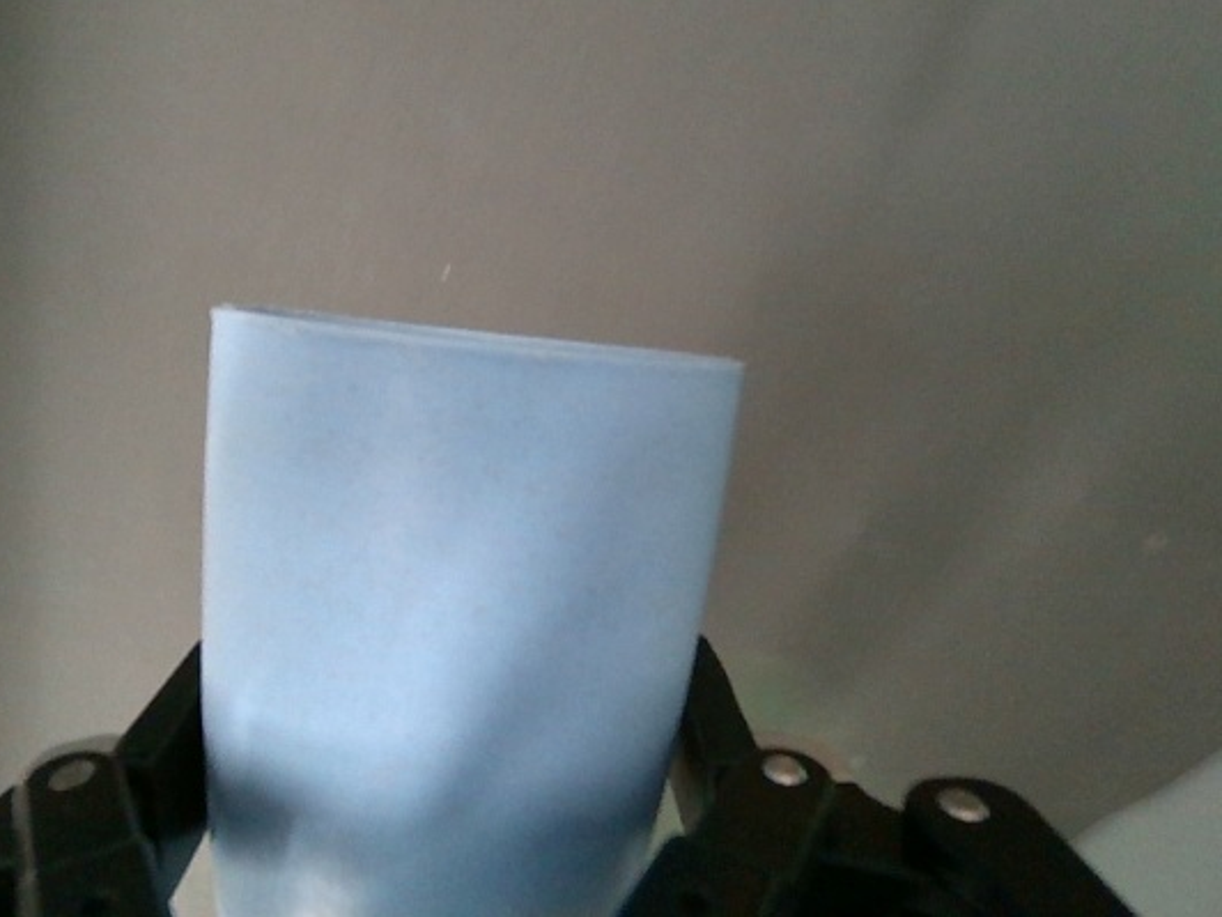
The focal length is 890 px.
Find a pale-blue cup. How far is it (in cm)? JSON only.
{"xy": [465, 520], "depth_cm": 9.5}
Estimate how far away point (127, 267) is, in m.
0.644
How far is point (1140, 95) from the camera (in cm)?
46.0
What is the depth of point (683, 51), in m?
0.492
